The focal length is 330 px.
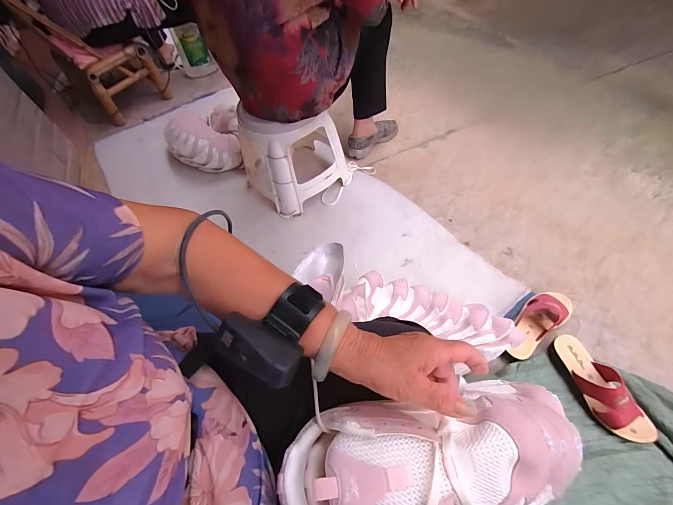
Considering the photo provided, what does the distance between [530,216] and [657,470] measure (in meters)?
0.639

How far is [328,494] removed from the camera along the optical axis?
276mm

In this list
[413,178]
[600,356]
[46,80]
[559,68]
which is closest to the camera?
[600,356]

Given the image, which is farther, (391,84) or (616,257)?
(391,84)

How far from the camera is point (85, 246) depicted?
215 mm

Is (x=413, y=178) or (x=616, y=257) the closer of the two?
(x=616, y=257)

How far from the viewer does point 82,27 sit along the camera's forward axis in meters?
1.195

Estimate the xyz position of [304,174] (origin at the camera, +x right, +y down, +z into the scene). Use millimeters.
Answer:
(-130, -320, 1327)

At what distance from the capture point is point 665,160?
1082 millimetres

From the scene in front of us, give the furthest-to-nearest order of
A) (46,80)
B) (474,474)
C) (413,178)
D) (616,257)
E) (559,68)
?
1. (559,68)
2. (46,80)
3. (413,178)
4. (616,257)
5. (474,474)

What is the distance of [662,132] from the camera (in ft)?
3.807

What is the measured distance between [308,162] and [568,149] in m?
0.936

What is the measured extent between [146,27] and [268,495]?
161.0 centimetres

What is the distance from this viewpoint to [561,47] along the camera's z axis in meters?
1.619

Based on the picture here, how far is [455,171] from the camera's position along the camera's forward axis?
3.716 feet

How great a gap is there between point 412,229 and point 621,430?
2.086ft

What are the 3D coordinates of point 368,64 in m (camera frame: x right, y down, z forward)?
(0.098, -0.581, 1.005)

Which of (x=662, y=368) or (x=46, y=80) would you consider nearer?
(x=662, y=368)

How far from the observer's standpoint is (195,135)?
1.127 metres

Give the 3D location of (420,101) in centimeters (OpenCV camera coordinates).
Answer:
(34.7, -62.1, 134.4)

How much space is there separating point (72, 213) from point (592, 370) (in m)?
0.922

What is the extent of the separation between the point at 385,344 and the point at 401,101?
1.301 meters

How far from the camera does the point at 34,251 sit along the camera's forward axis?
7.41 inches
